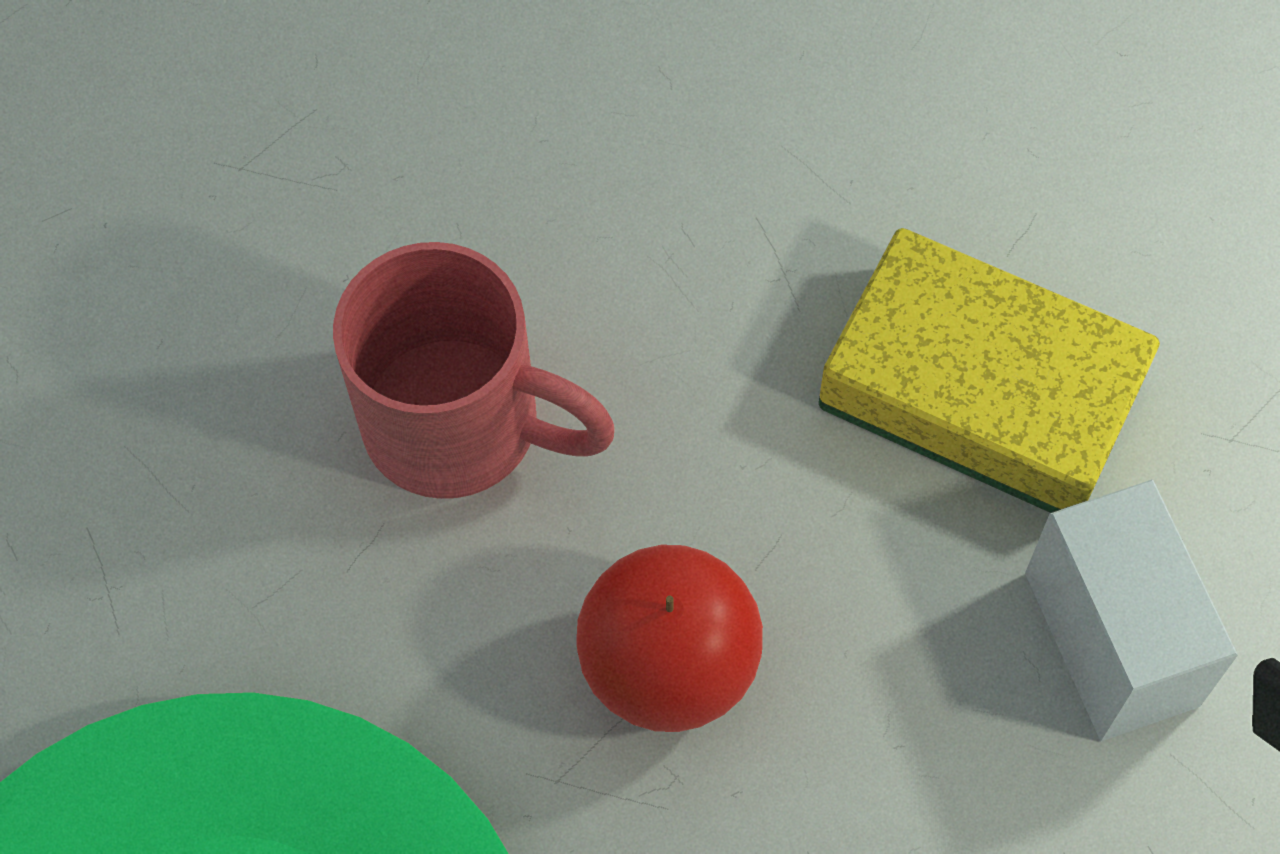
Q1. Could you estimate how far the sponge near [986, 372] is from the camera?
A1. 0.834 metres

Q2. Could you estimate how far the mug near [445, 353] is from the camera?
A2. 0.873 metres

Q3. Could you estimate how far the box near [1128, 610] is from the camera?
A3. 0.766 metres

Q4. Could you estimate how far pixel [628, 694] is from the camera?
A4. 0.771 metres

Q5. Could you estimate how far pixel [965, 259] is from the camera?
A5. 0.854 metres

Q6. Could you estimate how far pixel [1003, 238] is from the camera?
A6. 0.897 metres

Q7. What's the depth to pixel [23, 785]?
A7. 0.790 metres

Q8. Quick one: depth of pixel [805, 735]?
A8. 0.811 metres

